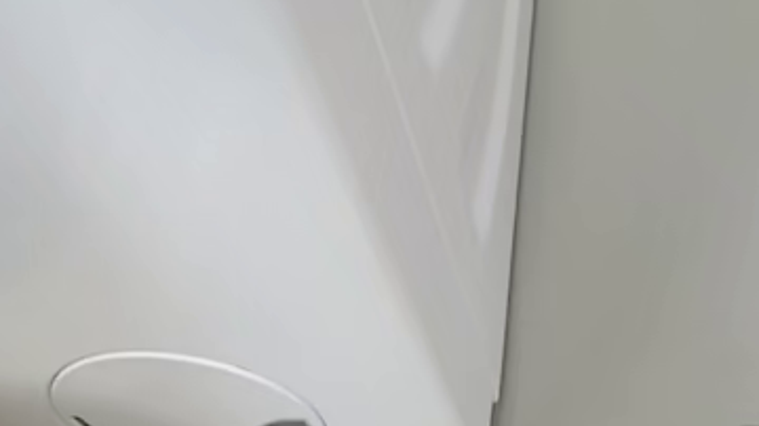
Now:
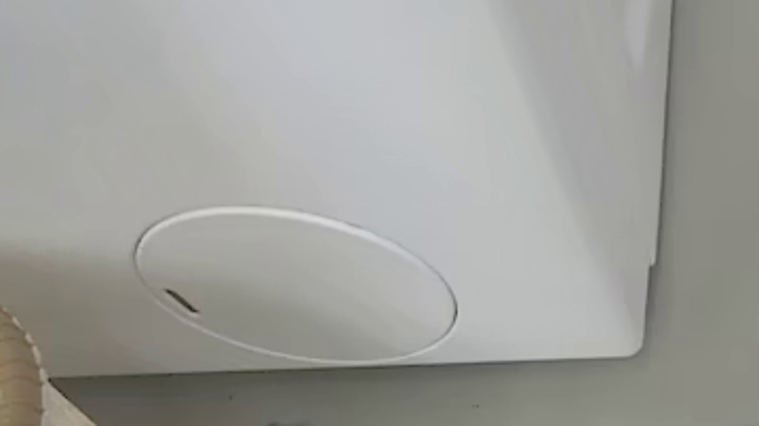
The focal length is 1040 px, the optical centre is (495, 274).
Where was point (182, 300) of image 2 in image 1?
out of view
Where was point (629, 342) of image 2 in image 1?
out of view
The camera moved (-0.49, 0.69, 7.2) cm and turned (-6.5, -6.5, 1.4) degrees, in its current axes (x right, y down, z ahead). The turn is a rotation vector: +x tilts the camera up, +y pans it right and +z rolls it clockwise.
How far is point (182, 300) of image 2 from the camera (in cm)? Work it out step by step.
Match in image 1: out of view, so can't triangulate
Depth ≈ 37.3 cm
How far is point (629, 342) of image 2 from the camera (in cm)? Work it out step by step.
Match in image 1: out of view, so can't triangulate
Depth ≈ 36.9 cm
